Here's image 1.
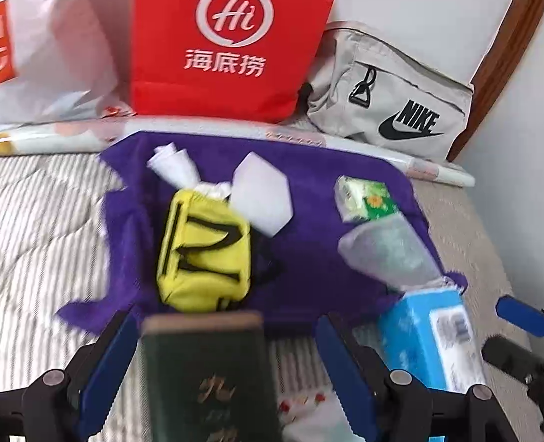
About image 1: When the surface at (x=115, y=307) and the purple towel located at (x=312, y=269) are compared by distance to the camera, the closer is the surface at (x=115, y=307).
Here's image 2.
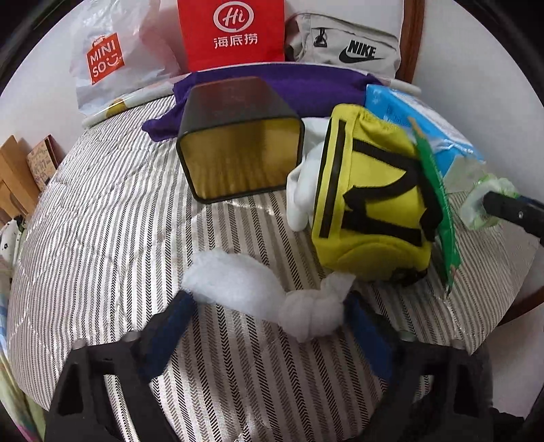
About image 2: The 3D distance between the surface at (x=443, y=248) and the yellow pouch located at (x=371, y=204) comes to 6.6 centimetres.
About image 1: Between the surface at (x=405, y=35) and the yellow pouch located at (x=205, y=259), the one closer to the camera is the yellow pouch located at (x=205, y=259).
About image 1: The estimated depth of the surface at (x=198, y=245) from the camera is 24.7 centimetres.
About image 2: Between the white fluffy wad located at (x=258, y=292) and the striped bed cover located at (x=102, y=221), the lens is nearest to the white fluffy wad.
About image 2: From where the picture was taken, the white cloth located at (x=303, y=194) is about 12.1 centimetres away.
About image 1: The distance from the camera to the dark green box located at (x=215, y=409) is 14.6 centimetres.
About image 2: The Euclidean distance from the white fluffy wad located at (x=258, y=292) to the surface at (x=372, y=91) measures 26.8 centimetres.
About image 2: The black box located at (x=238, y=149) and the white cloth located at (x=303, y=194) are 4.9 centimetres apart.
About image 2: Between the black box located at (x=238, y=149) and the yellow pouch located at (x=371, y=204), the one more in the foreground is the yellow pouch.
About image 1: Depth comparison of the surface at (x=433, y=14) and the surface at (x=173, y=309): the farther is the surface at (x=433, y=14).
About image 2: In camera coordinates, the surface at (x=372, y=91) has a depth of 19.3 centimetres.
